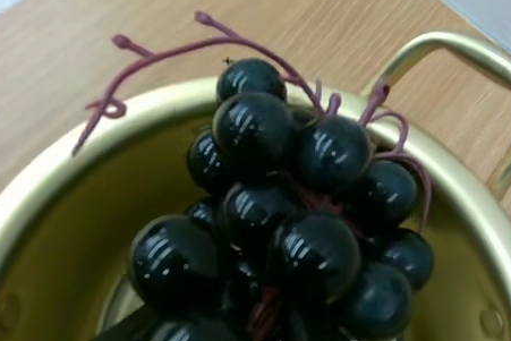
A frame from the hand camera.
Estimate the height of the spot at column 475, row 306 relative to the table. 5.8 cm
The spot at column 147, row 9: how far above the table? 0.0 cm
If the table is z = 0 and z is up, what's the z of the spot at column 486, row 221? 7.3 cm
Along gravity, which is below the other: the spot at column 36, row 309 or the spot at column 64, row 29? the spot at column 64, row 29
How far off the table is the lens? 19.1 cm
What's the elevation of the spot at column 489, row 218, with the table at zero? 7.3 cm
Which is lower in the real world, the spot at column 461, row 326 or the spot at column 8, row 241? the spot at column 461, row 326
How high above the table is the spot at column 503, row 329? 6.6 cm
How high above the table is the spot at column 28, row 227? 6.9 cm
